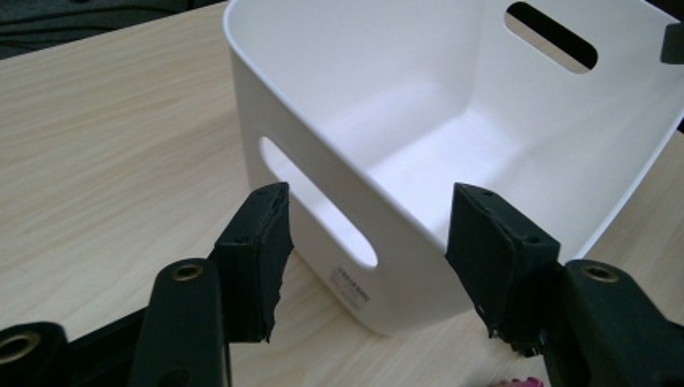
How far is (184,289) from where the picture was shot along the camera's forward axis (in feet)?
0.209

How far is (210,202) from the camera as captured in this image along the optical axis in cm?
26.8

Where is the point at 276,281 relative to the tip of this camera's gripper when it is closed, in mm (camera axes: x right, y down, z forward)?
(-25, 14, -29)

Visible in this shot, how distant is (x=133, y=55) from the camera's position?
1.091 ft

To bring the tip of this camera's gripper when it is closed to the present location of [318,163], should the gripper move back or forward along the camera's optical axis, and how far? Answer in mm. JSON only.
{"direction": "forward", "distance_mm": 34}

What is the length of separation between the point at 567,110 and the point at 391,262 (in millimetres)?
243

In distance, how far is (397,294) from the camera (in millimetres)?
172

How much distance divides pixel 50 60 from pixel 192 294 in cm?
37.0

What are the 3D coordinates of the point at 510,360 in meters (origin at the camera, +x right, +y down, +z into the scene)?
(0.118, 0.117, 0.244)

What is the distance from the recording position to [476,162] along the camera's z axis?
1.029 ft

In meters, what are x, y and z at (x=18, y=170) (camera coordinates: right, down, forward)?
(-0.238, -0.017, 0.256)

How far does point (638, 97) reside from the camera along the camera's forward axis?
255mm

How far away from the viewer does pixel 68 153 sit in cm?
26.9

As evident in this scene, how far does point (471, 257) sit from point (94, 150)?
299 mm

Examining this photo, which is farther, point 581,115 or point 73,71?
point 73,71

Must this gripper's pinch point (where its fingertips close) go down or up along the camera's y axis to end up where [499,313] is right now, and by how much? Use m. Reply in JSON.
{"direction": "down", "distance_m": 0.019}

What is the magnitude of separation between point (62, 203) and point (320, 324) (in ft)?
0.667

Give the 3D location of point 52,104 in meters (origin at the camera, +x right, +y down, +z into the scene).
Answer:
(-0.241, -0.075, 0.290)

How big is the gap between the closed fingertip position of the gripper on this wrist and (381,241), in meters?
0.036

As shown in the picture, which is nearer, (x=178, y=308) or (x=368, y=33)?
(x=178, y=308)

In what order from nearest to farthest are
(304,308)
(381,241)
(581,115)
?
(381,241), (304,308), (581,115)

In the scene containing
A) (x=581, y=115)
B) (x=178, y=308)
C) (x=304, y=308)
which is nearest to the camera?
(x=178, y=308)

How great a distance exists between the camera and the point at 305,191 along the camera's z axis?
0.270 m

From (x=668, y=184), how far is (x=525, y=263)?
16.71 inches

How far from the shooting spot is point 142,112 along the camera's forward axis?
30.2 cm

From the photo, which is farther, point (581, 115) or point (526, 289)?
point (581, 115)

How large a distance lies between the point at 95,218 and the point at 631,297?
29.3 centimetres
